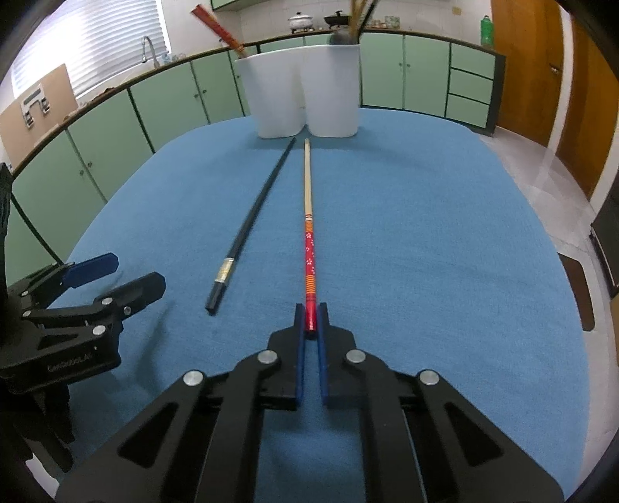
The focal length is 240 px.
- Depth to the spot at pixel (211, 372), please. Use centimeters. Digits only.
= 11.5
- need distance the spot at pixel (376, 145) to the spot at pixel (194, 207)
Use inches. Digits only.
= 8.5
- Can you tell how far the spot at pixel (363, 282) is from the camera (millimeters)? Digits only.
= 142
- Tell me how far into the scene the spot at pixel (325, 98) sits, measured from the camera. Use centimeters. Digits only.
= 23.4
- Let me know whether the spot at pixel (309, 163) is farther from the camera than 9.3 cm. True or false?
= true
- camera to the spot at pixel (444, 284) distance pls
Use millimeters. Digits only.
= 133
